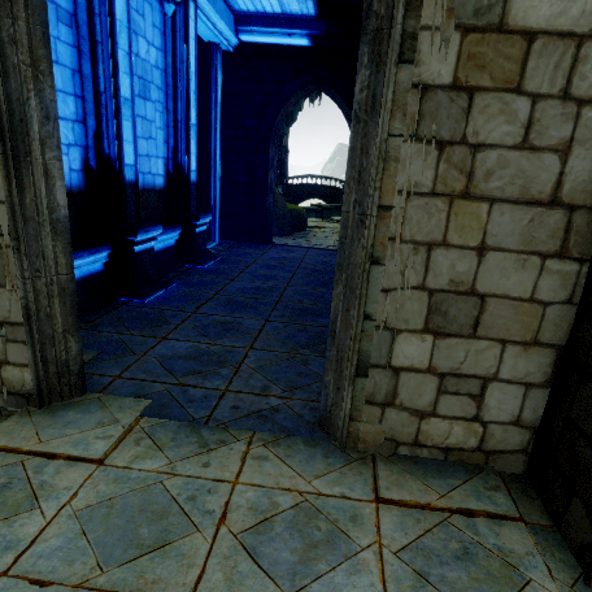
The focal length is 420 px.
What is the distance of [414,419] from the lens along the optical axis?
3410 millimetres

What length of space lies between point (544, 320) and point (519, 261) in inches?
19.8

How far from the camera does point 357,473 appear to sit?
3286mm

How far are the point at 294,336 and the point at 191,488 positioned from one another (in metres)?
3.31

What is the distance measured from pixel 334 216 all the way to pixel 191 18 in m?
22.3

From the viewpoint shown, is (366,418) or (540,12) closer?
(540,12)

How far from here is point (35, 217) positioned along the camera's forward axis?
137 inches

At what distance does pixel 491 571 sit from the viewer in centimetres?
246

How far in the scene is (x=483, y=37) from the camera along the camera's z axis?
270 centimetres

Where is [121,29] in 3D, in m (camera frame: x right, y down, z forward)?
(-2.66, -4.04, 6.75)

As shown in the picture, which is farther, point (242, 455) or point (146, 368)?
point (146, 368)

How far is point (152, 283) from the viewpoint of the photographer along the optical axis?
7.73 m

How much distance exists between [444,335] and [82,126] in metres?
6.21

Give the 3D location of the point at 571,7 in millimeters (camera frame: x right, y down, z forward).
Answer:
(1662, -1721, 2607)

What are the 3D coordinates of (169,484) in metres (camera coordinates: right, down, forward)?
(-0.94, 1.42, 3.02)

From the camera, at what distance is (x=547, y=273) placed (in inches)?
118

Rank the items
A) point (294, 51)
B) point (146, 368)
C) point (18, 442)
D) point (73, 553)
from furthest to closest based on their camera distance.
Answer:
point (294, 51) > point (146, 368) > point (18, 442) > point (73, 553)

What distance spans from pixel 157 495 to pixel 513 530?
255cm

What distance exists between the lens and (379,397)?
11.1 feet

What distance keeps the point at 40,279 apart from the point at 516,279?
3843mm

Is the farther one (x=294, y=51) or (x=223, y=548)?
(x=294, y=51)

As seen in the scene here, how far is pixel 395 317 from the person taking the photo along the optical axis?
10.5 ft

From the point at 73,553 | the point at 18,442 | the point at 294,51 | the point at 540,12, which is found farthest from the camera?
the point at 294,51
